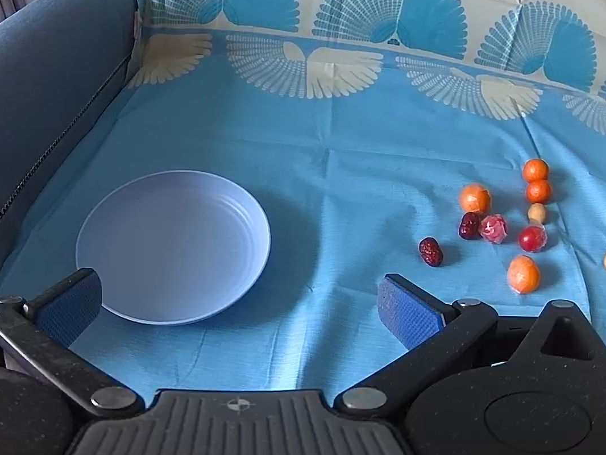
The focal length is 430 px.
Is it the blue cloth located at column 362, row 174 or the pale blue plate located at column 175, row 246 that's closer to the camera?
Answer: the pale blue plate
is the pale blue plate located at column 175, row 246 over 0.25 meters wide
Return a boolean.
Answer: false
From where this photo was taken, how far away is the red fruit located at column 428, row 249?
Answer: approximately 39.5 centimeters
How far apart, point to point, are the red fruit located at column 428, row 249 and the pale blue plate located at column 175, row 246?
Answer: approximately 25.8 centimeters
